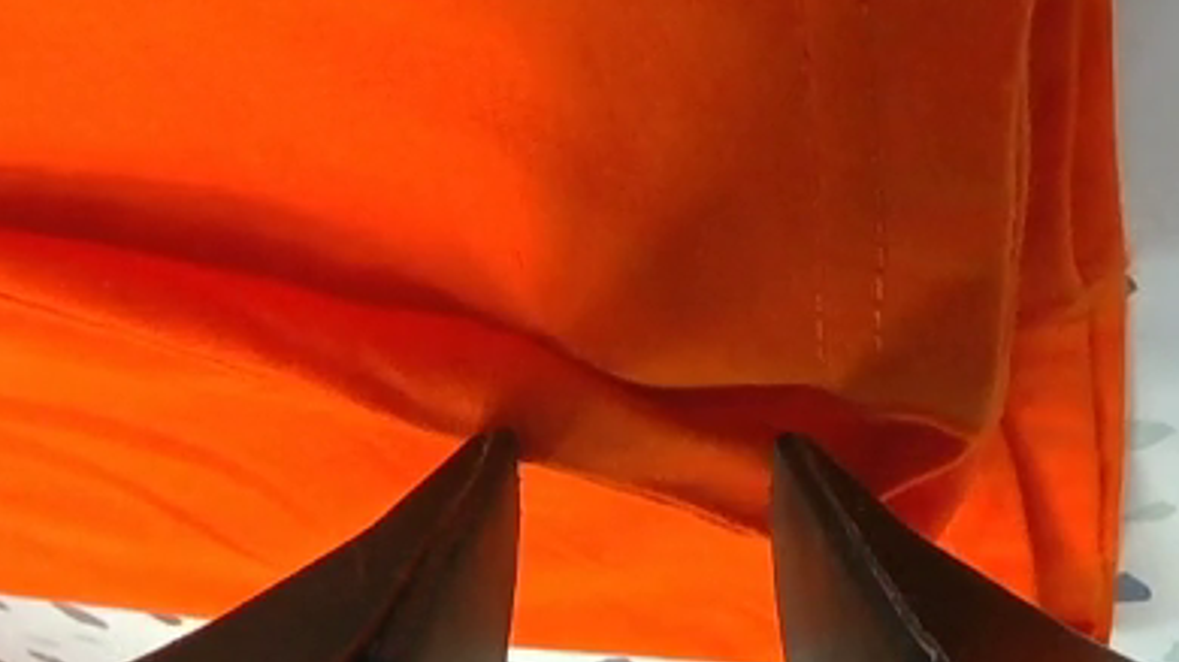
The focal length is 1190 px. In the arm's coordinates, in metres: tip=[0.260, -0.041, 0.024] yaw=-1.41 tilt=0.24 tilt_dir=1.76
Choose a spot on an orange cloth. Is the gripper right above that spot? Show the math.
Orange cloth: pixel (161, 152)
Spot straight below the gripper: (653, 408)
Gap right in the picture: about -0.065 m
Gap up in the picture: about 0.025 m
Picture right, in the arm's axes = (cos(yaw), sin(yaw)) = (cos(-1.41), sin(-1.41)) = (0.160, -0.987)
Picture up, in the arm's axes = (-sin(yaw), cos(yaw)) = (0.987, 0.160)
Move = gap right * picture right + gap up * picture up = -0.065 * (0.160, -0.987) + 0.025 * (0.987, 0.160) = (0.014, 0.068) m
Goal = tip + move = (0.260, -0.041) + (0.014, 0.068) = (0.274, 0.027) m
Distance to move = sqrt(0.014^2 + 0.068^2) = 0.069 m
Lined up (within 0.02 m)? 0.069 >= 0.02, so no
